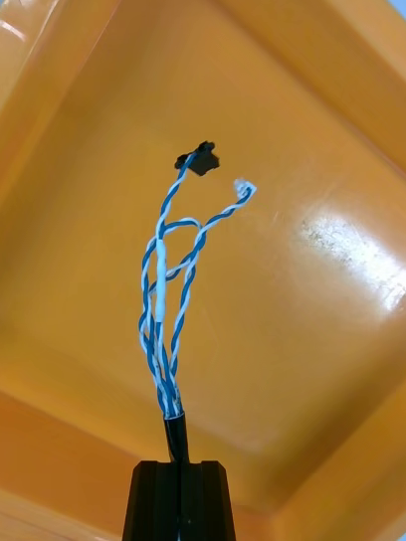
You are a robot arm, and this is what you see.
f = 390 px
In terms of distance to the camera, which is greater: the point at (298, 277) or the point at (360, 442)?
The point at (360, 442)
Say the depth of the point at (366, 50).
About 0.167 m
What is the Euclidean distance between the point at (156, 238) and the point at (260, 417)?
About 0.157 m
